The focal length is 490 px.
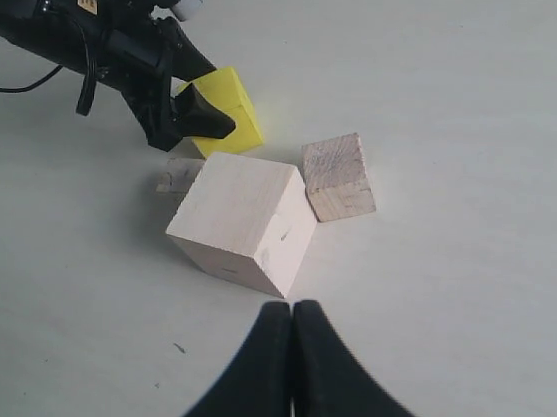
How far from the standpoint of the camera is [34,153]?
61.6 centimetres

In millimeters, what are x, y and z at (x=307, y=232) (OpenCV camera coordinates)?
(25, 20, 418)

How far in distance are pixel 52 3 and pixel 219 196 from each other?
17.7 centimetres

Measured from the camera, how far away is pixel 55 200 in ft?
1.835

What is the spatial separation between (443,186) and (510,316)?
0.119m

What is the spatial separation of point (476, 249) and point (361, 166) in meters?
0.108

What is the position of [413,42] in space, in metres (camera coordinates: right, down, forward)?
(0.142, -0.175, 0.516)

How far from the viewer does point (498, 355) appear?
1.099 feet

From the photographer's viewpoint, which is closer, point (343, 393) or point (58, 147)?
point (343, 393)

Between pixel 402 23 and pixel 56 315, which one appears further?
pixel 402 23

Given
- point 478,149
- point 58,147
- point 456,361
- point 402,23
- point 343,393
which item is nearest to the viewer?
point 343,393

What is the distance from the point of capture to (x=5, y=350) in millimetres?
472

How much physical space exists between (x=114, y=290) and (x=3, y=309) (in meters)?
0.125

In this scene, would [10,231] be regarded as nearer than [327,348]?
No

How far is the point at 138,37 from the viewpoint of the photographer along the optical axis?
0.389 meters

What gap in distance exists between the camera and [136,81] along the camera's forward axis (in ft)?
1.343

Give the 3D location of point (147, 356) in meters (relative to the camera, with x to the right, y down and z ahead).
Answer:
(-0.110, 0.124, 0.421)

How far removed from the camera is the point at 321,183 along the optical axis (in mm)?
395

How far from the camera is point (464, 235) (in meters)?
0.387

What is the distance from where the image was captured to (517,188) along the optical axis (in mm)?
393

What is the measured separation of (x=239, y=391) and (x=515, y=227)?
353 millimetres

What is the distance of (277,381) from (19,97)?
0.731 metres

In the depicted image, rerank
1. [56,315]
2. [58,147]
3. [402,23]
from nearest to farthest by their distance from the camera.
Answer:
[56,315]
[402,23]
[58,147]
